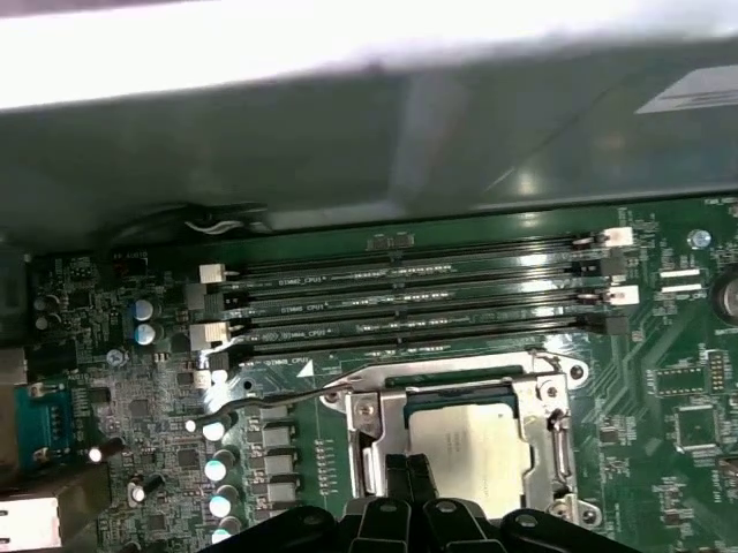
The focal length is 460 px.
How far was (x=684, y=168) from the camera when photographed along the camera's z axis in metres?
0.132

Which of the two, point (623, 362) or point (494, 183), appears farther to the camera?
point (623, 362)

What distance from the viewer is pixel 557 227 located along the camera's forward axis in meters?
0.174

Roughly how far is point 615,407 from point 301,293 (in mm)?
129

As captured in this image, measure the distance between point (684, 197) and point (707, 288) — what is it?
0.036 meters

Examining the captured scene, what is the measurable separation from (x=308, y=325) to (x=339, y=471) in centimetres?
5.8

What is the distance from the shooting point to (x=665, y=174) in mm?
139

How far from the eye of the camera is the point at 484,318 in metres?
0.174

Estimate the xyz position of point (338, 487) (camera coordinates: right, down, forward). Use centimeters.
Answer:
(-1.1, 7.9, 17.5)

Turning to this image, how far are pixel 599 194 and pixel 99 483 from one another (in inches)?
8.44

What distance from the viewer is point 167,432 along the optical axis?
0.176 metres

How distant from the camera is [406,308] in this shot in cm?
17.4

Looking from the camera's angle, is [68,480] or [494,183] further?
[68,480]

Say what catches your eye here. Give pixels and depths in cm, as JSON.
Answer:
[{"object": "cpu cover", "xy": [563, 444], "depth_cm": 16.9}]

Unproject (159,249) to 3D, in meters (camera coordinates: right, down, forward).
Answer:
(-0.081, -0.013, 0.176)

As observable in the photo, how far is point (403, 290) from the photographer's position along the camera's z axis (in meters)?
0.174

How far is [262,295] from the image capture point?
0.569ft
